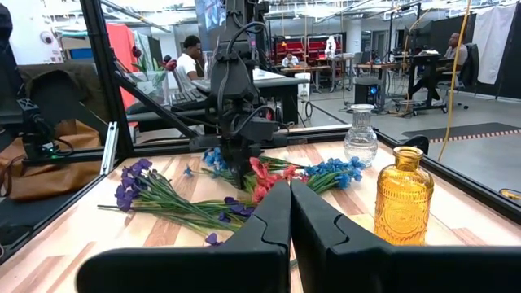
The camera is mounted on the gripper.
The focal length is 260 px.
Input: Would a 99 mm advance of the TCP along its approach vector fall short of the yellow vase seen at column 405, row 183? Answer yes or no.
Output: Yes.
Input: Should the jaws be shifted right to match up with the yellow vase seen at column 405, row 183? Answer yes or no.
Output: Yes.
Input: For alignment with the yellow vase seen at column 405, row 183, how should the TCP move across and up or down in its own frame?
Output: 158 mm right and 94 mm down.
